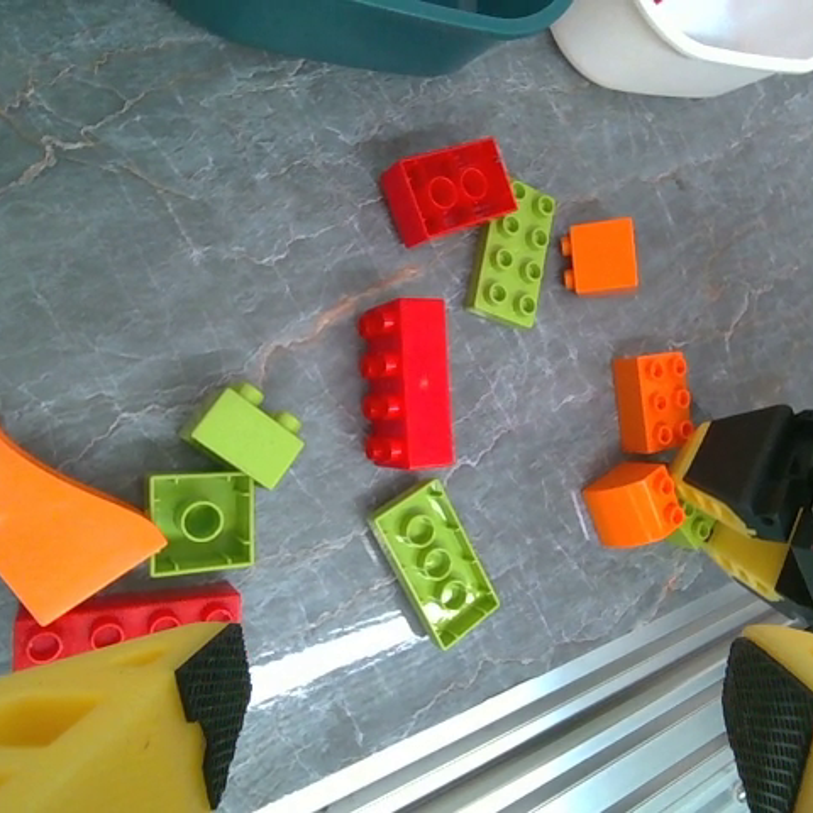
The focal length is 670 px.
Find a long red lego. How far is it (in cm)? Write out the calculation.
Pixel: (405, 381)
Edge pixels: (400, 298), (410, 469)
Size in pixels = √((410 - 400)² + (469 - 298)²) = 171 px
Actual size ≈ 6.3 cm
Distance from the camera = focal length · actual size / size in pixels = 670 · 6.3 / 171 = 24.7 cm
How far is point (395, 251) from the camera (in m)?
0.277
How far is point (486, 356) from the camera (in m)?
0.299
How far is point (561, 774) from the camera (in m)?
0.314
